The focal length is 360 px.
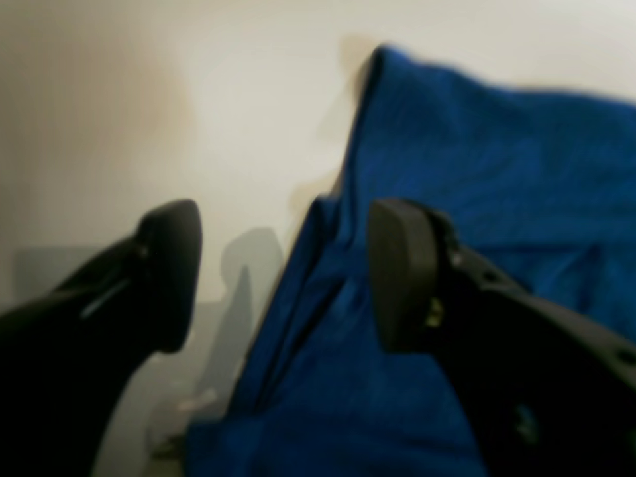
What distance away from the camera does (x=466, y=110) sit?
0.200 meters

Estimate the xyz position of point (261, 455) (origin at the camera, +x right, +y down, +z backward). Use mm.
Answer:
(-31, 117, -190)

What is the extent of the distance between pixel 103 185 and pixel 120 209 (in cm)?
1.6

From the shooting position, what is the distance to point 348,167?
19.6 centimetres

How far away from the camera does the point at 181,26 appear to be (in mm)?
189

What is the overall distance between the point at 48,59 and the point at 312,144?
0.494 feet

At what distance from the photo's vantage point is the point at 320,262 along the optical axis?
19.5 cm

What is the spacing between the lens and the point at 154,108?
0.618ft

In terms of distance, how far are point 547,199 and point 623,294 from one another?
0.233ft

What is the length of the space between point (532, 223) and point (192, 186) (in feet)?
0.617

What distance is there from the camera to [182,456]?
0.189 metres

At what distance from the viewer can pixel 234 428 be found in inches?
7.36

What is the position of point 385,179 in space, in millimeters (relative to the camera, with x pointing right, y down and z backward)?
(36, -32, -198)

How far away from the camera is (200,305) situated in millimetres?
190

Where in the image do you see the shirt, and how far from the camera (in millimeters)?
(489,218), 205 millimeters
